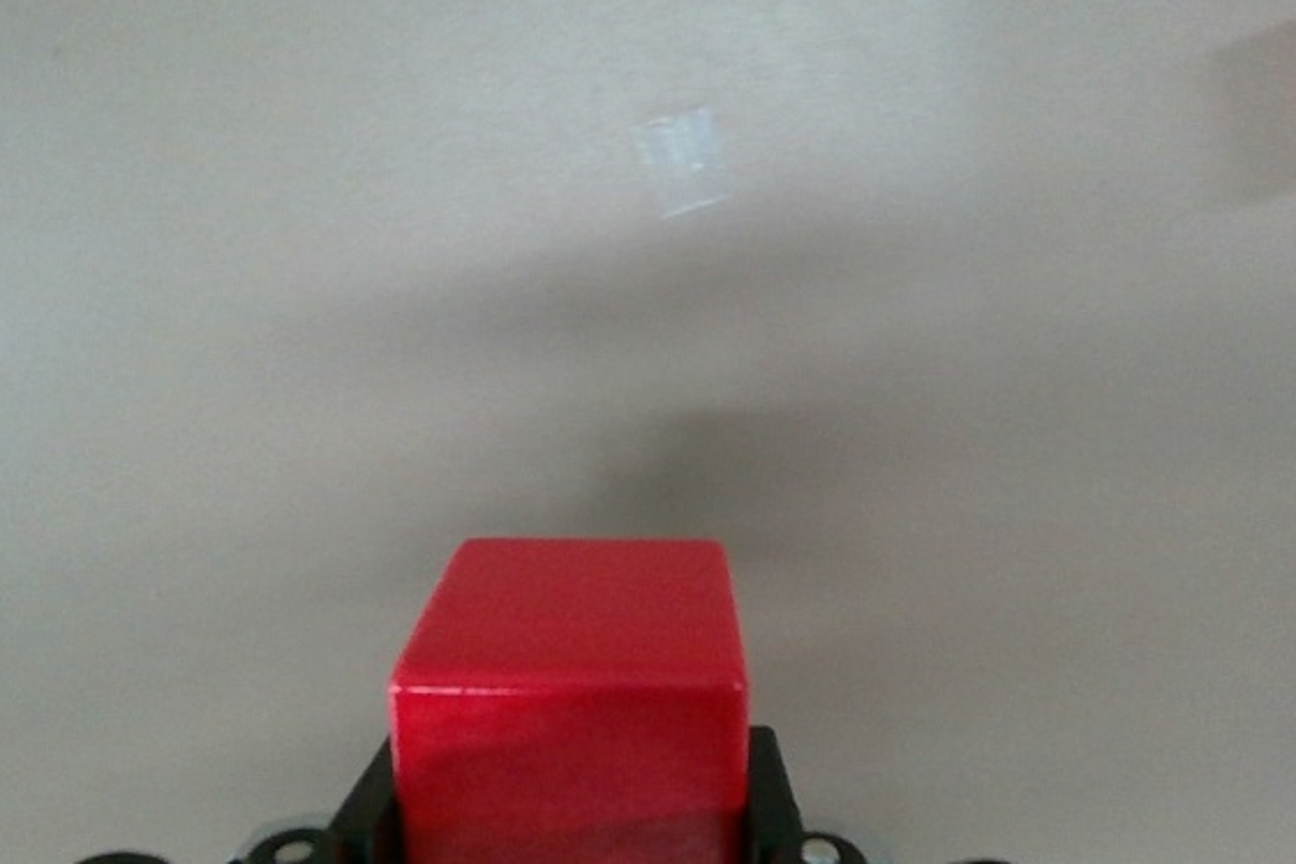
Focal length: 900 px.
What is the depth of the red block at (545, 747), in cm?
13.0
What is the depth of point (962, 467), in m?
0.312
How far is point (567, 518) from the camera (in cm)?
32.1
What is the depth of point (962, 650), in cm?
33.1
